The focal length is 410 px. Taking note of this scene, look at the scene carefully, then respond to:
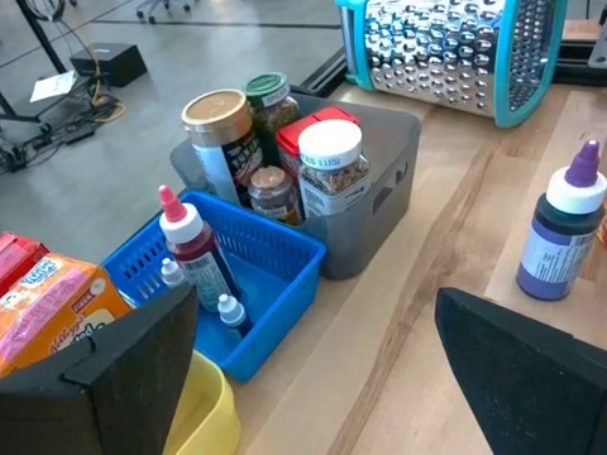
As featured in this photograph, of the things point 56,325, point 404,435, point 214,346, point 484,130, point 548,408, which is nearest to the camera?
point 548,408

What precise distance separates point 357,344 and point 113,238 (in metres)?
1.718

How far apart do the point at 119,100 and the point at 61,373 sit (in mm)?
3152

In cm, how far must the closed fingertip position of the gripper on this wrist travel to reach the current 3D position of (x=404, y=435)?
18.4

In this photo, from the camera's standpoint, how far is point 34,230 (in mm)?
1911

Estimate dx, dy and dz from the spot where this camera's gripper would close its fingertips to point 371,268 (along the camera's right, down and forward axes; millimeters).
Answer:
(52, 14, 233)

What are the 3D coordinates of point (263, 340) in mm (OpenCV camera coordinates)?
(-27, 76, 273)

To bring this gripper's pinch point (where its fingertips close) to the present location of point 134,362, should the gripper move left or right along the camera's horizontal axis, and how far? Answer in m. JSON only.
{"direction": "left", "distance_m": 0.033}

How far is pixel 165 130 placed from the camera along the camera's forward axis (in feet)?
7.785

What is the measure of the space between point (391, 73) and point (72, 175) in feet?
7.287

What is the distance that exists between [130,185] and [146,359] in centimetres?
215.1

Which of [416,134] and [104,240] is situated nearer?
[416,134]

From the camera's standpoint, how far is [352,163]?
29.1 centimetres

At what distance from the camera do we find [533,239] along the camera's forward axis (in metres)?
0.268

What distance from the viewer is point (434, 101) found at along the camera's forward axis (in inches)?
18.65

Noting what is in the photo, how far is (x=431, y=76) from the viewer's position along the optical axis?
45.0 centimetres

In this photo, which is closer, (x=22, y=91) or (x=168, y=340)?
(x=168, y=340)

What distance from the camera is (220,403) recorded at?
0.701ft

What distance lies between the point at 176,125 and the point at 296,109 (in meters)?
2.191

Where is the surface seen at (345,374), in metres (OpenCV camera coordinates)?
(0.029, 0.101, 0.282)

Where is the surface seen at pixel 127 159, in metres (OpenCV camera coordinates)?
(-0.979, -0.375, 2.216)

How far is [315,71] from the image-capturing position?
255.3 cm

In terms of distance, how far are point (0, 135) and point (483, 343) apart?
3.435 metres

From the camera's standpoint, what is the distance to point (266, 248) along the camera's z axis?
0.339m

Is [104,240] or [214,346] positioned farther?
[104,240]

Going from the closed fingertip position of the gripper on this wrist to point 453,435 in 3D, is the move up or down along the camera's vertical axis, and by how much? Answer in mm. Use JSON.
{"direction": "down", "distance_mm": 103}

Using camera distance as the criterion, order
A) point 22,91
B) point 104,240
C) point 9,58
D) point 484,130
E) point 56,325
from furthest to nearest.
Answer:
point 9,58
point 22,91
point 104,240
point 484,130
point 56,325
